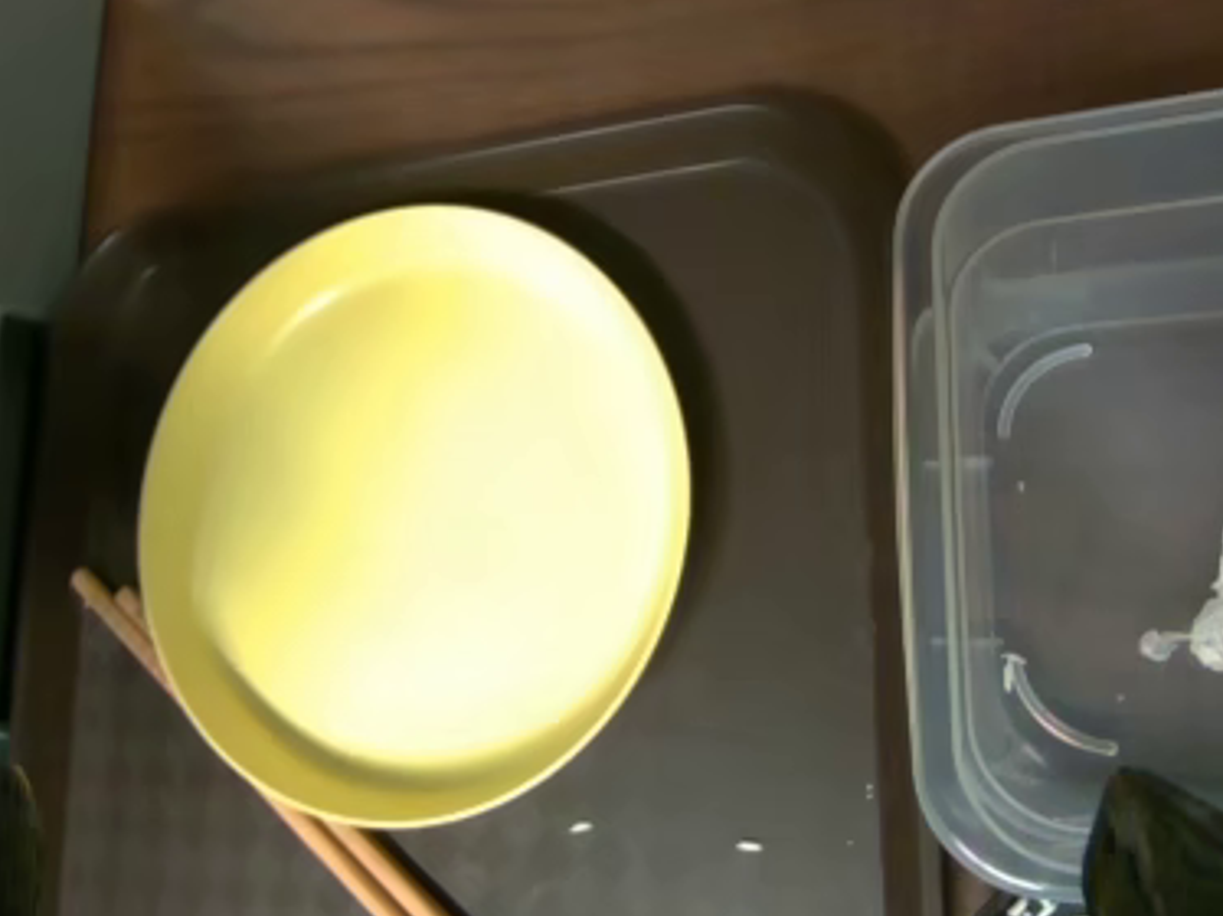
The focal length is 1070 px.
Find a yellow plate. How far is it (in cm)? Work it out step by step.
Position in the image: (416, 508)
Opposite edges: (415, 207), (415, 822)
Apparent span = 822 - 207 = 615 px
Actual span ≈ 18.6 cm
Depth = focal length · actual span / apparent span = 1070 · 18.6 / 615 = 32.4 cm
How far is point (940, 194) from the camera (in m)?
0.19
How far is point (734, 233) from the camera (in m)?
0.31
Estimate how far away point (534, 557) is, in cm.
31.4
